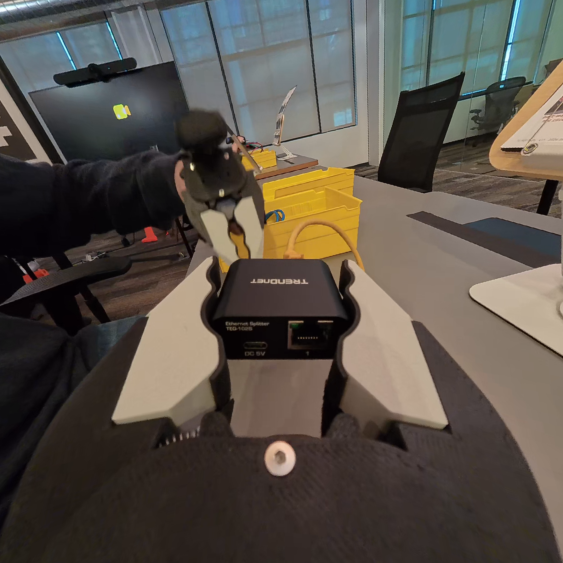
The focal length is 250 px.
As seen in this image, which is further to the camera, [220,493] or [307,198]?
[307,198]

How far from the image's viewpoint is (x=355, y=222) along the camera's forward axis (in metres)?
0.503

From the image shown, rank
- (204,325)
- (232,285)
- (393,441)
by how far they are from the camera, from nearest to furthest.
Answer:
(393,441) < (204,325) < (232,285)

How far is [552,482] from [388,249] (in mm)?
400

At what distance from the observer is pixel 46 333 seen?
0.338m

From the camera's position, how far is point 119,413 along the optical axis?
0.197 ft

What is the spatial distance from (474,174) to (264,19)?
12.942 feet

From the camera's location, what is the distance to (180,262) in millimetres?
2681

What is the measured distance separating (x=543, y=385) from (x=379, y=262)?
0.286 meters

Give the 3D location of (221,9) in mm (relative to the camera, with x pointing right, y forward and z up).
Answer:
(-906, 3897, 4137)

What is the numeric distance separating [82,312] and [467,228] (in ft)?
8.128

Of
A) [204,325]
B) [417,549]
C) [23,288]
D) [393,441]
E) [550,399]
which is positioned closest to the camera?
[417,549]

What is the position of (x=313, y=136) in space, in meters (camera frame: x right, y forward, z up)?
(0.593, 4.785, 2.719)

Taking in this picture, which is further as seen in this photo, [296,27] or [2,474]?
[296,27]

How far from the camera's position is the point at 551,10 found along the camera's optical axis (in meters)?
4.223

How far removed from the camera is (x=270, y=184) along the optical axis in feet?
3.279

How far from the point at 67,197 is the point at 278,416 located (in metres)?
0.429

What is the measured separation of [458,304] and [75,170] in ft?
1.917

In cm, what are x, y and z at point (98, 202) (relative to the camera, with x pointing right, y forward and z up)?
(-27.2, 37.6, 11.7)

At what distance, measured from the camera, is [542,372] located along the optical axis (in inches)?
9.60

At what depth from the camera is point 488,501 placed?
0.047m

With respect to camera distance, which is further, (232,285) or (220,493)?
(232,285)

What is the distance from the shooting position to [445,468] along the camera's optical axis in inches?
2.05
